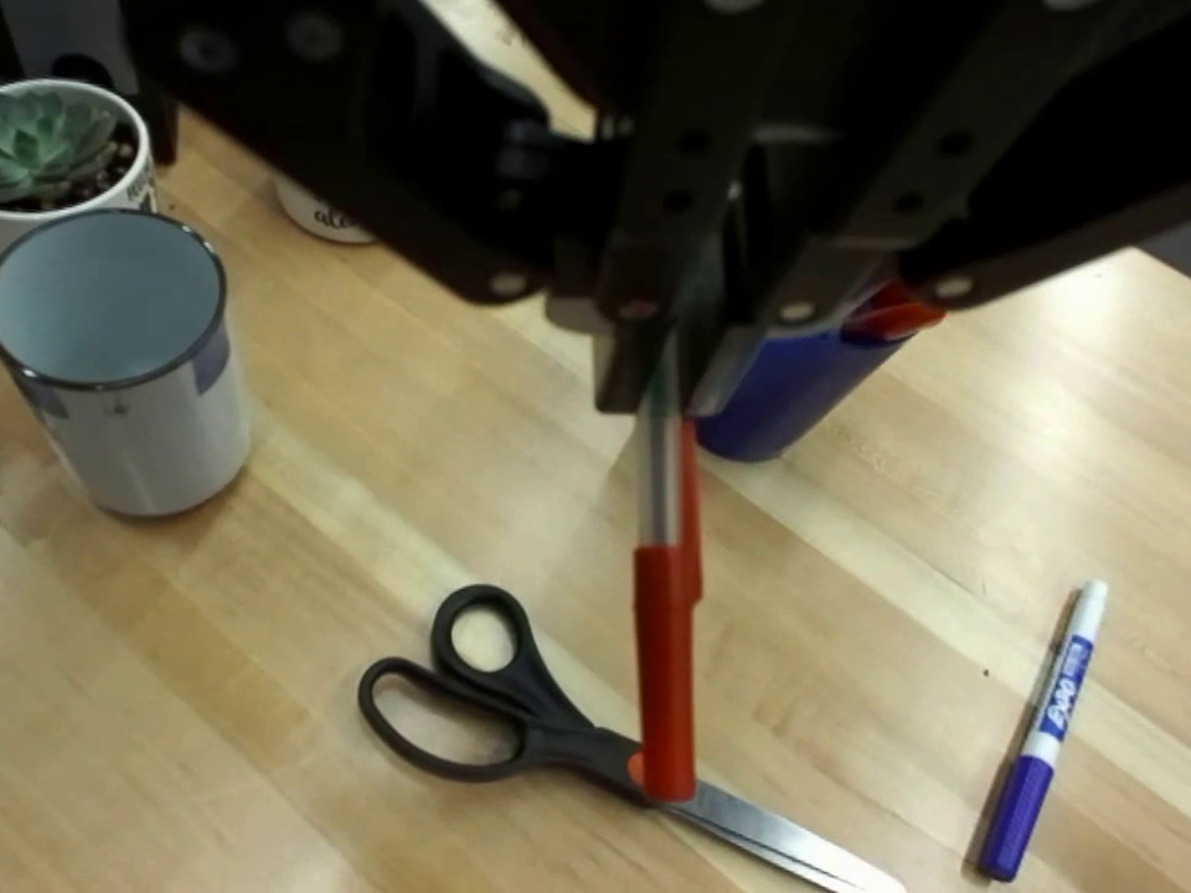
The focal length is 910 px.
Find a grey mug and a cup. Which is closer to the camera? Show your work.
Grey mug: pixel (156, 421), depth ≈ 31.4 cm
Cup: pixel (771, 404), depth ≈ 37.8 cm
Comparison: 31.4 < 37.8
Answer: grey mug
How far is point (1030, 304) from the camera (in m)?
0.500
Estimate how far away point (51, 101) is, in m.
0.376
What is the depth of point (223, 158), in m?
0.486
